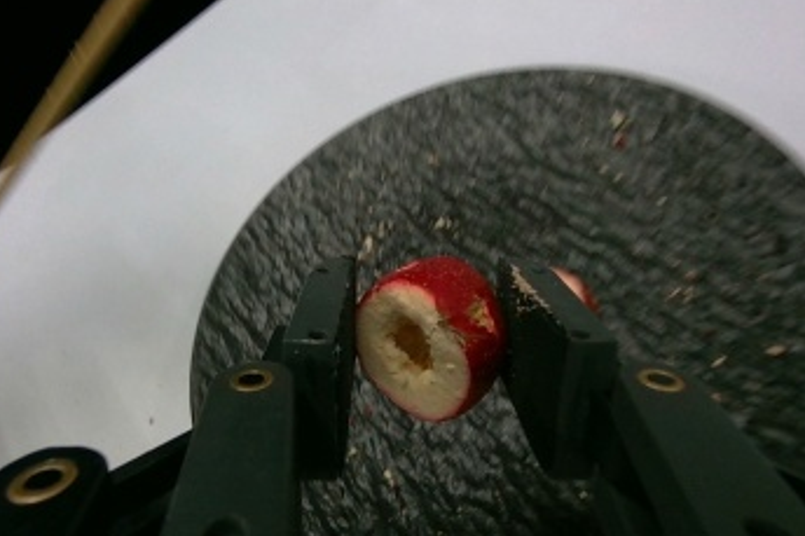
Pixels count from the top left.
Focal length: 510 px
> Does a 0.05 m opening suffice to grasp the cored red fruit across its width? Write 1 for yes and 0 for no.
1
